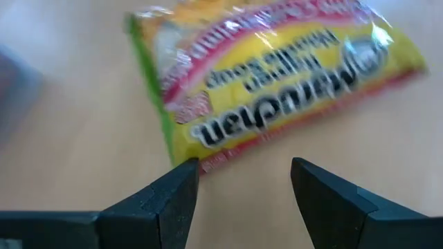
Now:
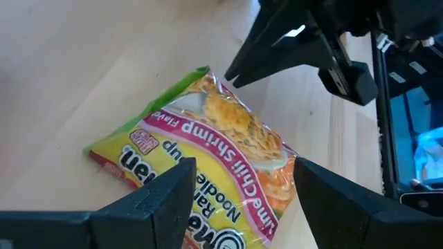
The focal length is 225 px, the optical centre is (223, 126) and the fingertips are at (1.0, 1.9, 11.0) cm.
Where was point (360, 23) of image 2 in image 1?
out of view
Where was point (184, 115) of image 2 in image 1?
[183, 50]
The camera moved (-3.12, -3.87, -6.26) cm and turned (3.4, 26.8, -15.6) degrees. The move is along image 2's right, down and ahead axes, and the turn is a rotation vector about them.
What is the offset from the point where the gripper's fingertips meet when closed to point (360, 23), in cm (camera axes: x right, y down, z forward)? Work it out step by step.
Same point in image 1: out of view, so can't triangulate
Depth ≈ 17.2 cm
Right of the camera ≈ 10.7 cm
Down from the camera ≈ -8.0 cm
Offset = (right, down, depth) − fingertips = (10.7, -8.0, 17.2) − (1.0, 1.9, 11.0) = (9.7, -9.9, 6.2) cm
Between the fingers? no
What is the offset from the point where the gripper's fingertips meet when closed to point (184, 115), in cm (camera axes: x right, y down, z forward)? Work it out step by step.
Same point in image 1: (183, 50)
Lens distortion: small
Corrected for the turn = (183, 50) rotated by (-3.4, -26.8, 15.6) degrees = (85, 26)
Disparity in x = 85 − 184 = -99 px
Pixels from centre = 85 − 223 = -138 px
Depth = (focal length × move right − pixels from centre × move ahead) / disparity = (225 × (-3.12) − (-138) × (-6.26)) / (-99) = (-702 − 863.88) / (-99) = -1565.88 / (-99) = 15.8 cm
Right of the camera = (x − centre x) × depth / focal length = (184 − 223) × 15.8 / 225 = -2.7 cm
Down from the camera = (y − centre y) × depth / focal length = (115 − 126) × 15.8 / 225 = -0.8 cm
Offset = (right, down, depth) − fingertips = (-2.7, -0.8, 15.8) − (1.0, 1.9, 11.0) = (-3.7, -2.7, 4.8) cm
Between the fingers? no
